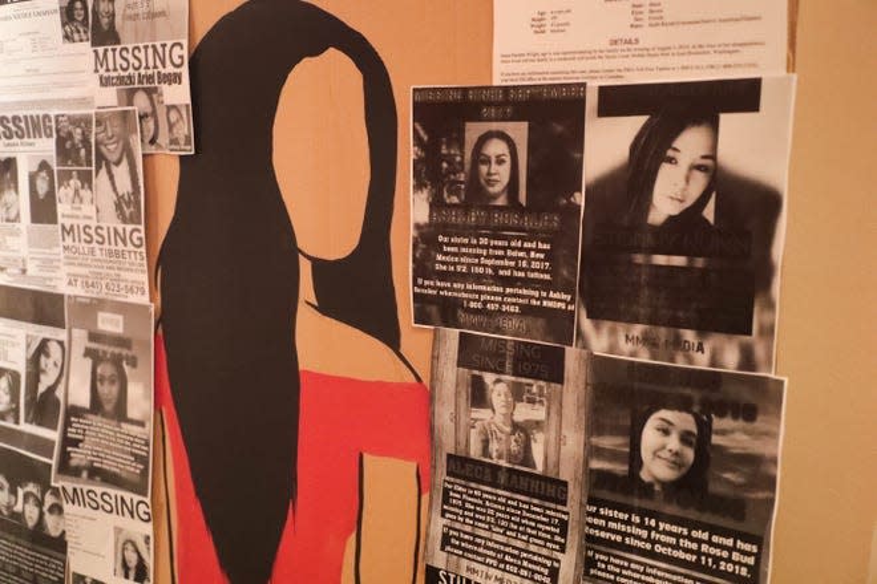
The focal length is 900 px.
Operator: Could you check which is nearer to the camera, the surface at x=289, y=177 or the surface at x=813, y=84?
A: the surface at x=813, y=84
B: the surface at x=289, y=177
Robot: A
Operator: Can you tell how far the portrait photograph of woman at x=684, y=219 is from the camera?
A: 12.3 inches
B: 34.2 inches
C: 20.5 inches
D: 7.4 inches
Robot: B
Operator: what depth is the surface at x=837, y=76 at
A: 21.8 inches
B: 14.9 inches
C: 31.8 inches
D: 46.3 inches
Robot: C
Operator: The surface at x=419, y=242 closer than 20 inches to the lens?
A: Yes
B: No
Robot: B
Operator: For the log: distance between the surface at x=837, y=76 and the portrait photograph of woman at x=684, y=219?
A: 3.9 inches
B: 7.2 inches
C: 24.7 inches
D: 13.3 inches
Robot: B
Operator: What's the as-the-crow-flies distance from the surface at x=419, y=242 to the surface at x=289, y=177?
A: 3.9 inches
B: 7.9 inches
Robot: B
